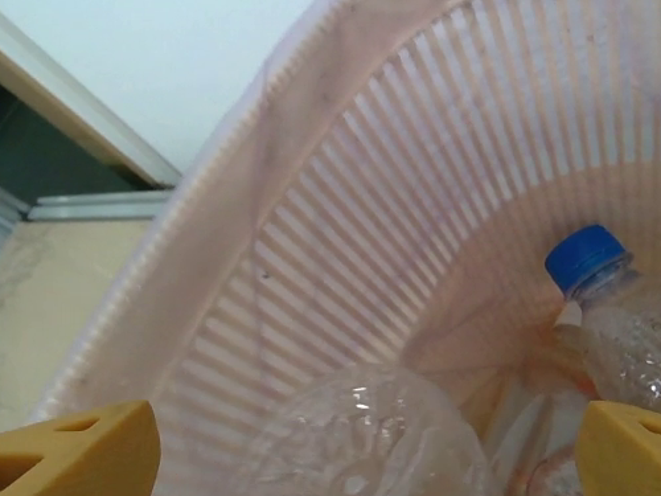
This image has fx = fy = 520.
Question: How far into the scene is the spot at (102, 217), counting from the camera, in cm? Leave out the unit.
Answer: 72.6

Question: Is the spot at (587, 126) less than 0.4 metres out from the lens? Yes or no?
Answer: Yes

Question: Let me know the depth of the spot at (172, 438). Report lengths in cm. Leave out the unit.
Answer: 12.1

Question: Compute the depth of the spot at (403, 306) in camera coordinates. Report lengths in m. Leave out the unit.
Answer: 0.180

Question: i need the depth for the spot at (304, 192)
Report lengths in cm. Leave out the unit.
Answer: 13.7

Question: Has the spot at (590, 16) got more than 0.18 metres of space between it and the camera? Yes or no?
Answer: No

